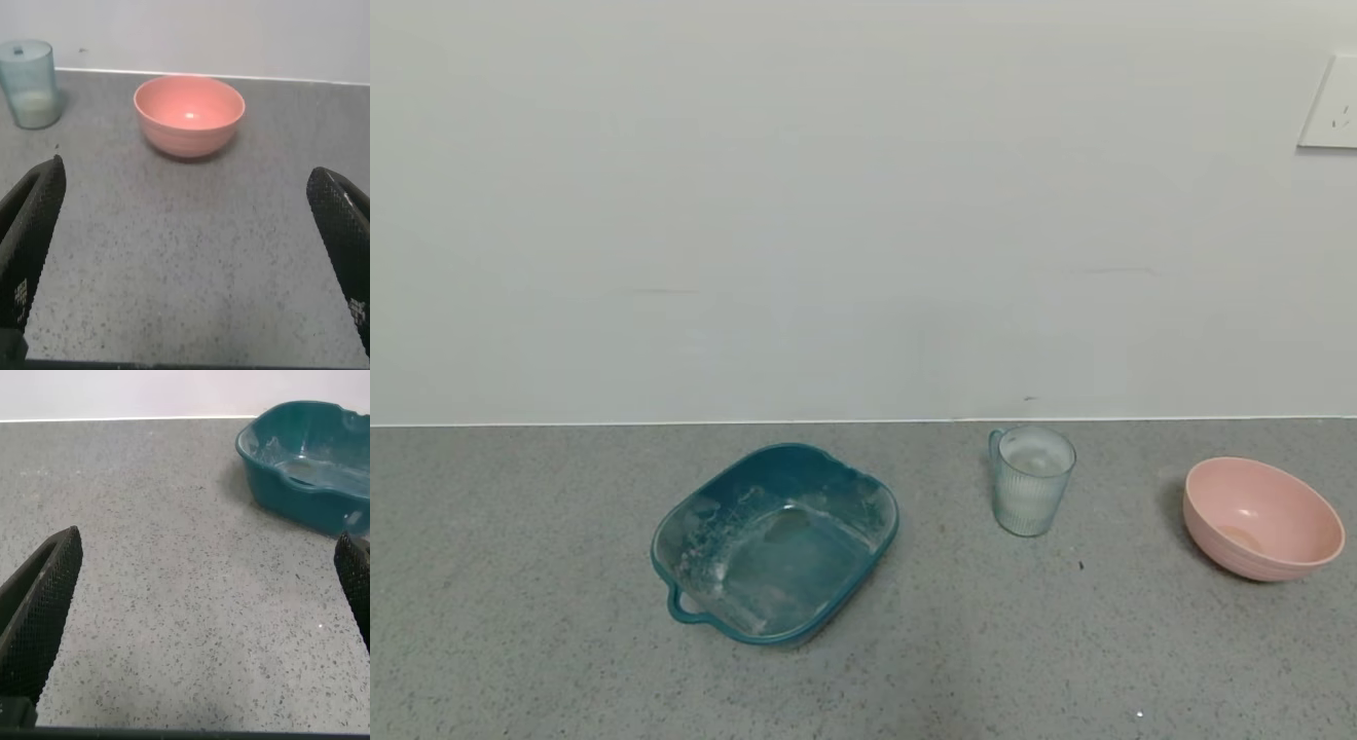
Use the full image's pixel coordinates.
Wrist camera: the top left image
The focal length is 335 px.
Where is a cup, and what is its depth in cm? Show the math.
Pixel: (25, 83)
Endpoints: (19, 40), (33, 129)
Span in pixels = sqrt((33 - 19)^2 + (129 - 40)^2) = 90 px
True span: about 13.2 cm
Depth = focal length * true span / span in pixels = 335 * 13.2 / 90 = 49.1 cm
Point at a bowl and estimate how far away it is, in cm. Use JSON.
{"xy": [189, 114], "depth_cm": 51.4}
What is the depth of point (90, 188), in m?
0.420
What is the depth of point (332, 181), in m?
0.107
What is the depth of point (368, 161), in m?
0.476
